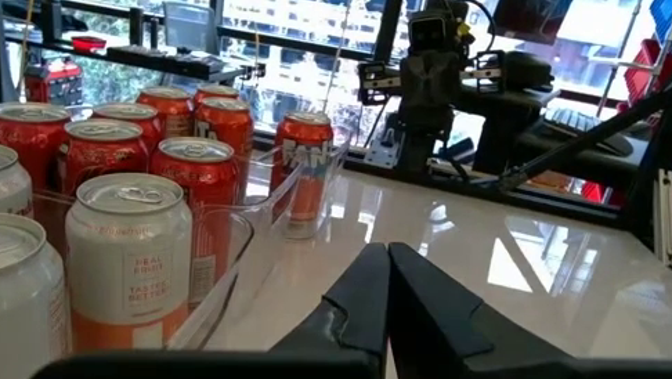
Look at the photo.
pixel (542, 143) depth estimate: 104.4 cm
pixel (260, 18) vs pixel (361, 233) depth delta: 225.2 cm
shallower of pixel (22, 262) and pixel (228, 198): Pixel (22, 262)
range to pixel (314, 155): 50.7 cm
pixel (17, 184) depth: 26.4 cm
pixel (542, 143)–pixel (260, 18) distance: 225.3 cm
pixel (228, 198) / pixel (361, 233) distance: 27.2 cm
